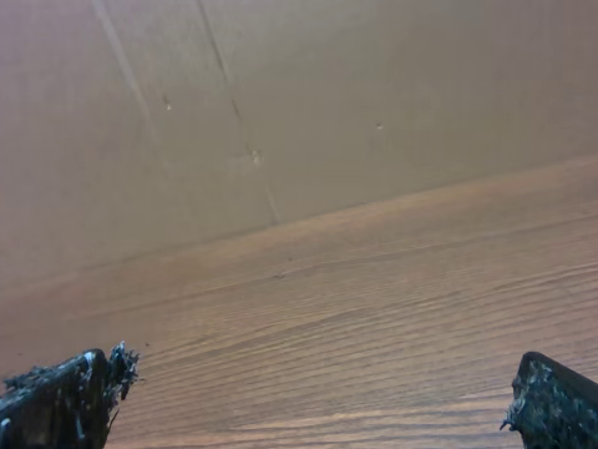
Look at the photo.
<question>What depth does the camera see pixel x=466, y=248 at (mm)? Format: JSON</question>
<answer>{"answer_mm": 434}</answer>
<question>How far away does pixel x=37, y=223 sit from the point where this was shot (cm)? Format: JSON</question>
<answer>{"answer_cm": 72.2}</answer>
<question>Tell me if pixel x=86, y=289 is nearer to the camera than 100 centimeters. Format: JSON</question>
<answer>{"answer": true}</answer>
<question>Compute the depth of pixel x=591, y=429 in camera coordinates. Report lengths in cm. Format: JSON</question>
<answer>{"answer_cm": 6.7}</answer>
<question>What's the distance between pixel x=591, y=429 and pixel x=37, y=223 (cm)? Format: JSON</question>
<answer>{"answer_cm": 82.6}</answer>
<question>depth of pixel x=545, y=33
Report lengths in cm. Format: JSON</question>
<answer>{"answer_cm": 49.3}</answer>
